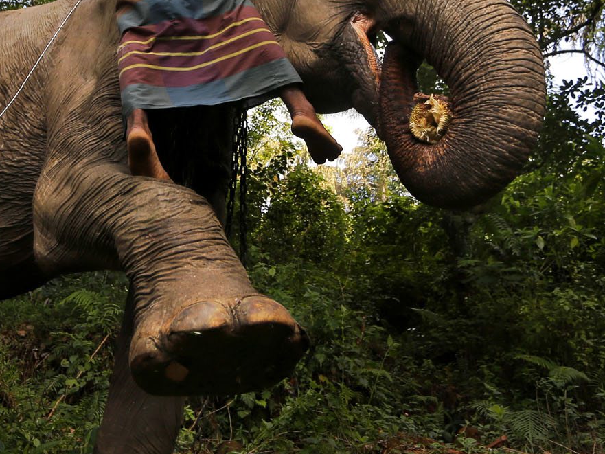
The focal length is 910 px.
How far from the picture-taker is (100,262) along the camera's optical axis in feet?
9.64

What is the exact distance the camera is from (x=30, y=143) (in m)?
3.50

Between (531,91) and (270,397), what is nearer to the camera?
(531,91)

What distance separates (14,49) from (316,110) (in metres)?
1.34

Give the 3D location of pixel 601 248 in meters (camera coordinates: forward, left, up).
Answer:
(7.49, -2.43, -0.17)

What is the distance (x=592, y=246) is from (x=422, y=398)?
249 cm

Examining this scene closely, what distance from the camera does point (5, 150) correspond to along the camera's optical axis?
3.53 m

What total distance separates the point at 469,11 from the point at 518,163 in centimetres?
54

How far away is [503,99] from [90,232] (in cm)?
134

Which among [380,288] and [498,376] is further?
[380,288]

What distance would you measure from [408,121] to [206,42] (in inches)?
27.8

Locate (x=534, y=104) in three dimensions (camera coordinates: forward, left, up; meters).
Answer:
(2.73, -0.69, 0.37)

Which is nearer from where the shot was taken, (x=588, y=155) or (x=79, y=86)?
(x=79, y=86)

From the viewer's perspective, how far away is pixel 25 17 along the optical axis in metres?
3.79

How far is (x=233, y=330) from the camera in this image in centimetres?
230

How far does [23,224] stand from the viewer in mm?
3532

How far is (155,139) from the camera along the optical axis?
10.2 feet

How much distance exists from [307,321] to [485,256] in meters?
1.89

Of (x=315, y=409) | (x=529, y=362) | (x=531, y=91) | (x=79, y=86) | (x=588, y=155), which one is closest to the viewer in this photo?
(x=531, y=91)

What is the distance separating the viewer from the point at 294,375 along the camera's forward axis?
19.9 ft

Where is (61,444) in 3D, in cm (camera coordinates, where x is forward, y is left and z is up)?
(419, 111, -100)

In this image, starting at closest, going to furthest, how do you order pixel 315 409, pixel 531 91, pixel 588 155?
pixel 531 91
pixel 315 409
pixel 588 155

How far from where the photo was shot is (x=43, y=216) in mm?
3039
